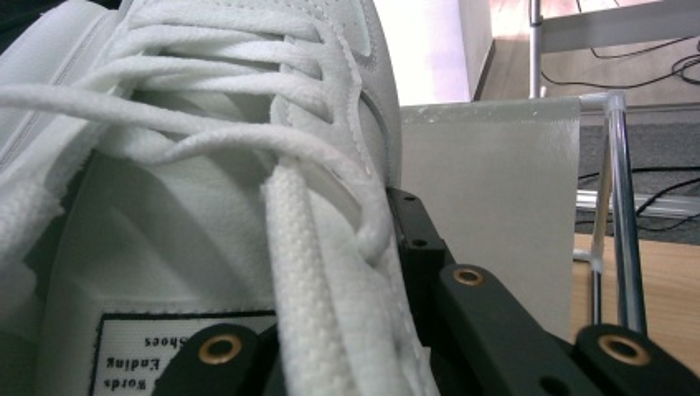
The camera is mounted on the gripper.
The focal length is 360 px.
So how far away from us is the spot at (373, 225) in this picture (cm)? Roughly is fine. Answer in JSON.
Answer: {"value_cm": 7}
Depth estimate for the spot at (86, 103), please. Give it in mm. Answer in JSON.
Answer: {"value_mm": 78}
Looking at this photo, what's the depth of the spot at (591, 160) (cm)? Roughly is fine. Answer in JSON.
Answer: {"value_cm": 132}
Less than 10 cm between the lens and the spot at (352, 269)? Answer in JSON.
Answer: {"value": true}
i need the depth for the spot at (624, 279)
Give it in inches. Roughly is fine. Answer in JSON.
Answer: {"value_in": 7}
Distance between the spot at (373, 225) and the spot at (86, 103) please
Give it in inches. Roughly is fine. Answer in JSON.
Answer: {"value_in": 3}
